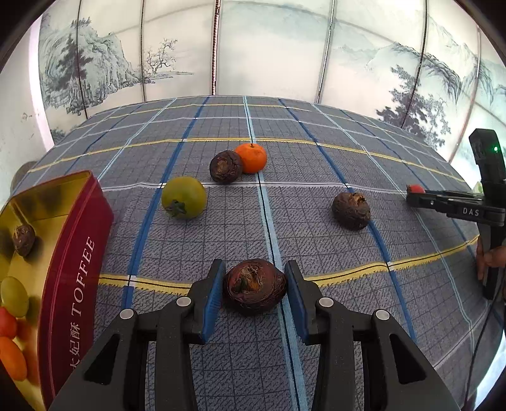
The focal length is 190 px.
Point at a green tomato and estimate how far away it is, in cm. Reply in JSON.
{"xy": [184, 197], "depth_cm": 13.6}
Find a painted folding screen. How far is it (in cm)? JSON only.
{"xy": [268, 47], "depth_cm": 59.7}
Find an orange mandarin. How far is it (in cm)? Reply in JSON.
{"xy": [252, 157], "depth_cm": 19.1}
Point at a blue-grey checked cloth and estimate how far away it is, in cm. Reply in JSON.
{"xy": [316, 246], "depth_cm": 14.7}
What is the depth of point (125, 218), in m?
0.149
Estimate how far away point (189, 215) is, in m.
0.144
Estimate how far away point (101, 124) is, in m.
0.345
